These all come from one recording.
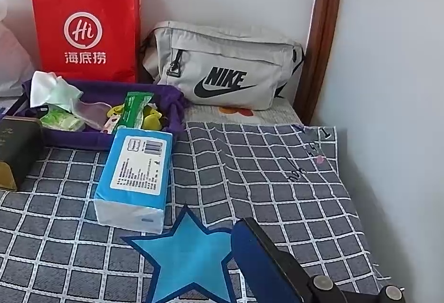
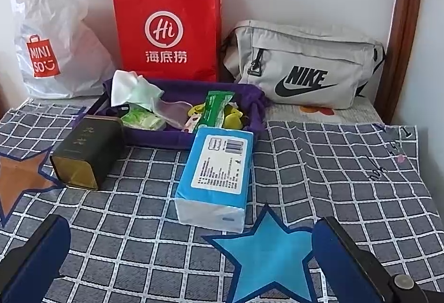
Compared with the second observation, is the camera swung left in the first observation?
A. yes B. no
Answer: B.
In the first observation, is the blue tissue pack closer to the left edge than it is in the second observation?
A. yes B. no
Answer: A.
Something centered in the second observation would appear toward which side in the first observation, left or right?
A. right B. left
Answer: B.
